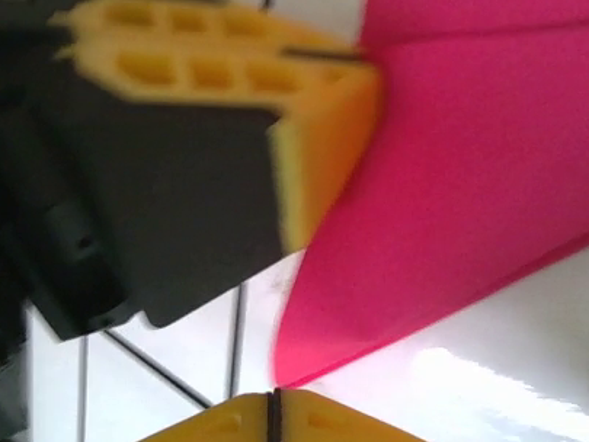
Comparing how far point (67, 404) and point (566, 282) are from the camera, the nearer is point (566, 282).
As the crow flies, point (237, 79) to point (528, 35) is 5.4 cm.
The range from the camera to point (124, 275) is 10.9 cm.
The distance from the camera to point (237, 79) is 10.5 cm.
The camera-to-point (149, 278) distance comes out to 11.0 cm.
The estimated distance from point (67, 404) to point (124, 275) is 19.2 cm.
